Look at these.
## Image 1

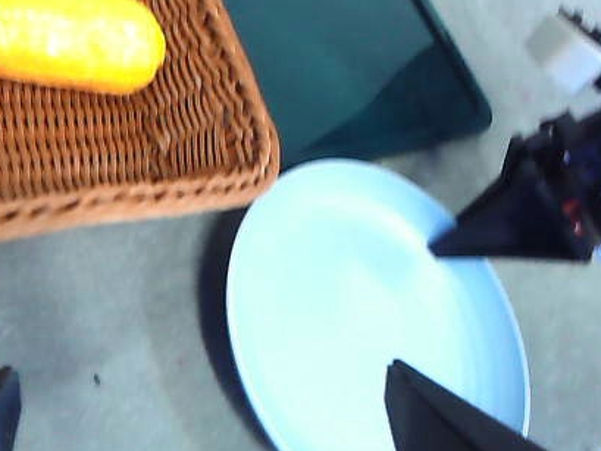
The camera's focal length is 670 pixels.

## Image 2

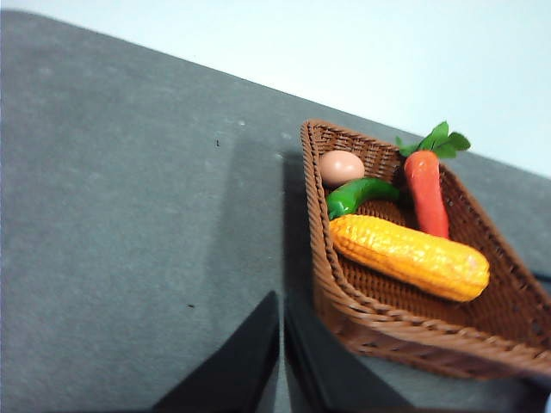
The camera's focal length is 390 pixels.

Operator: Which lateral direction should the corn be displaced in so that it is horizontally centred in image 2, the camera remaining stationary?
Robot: left
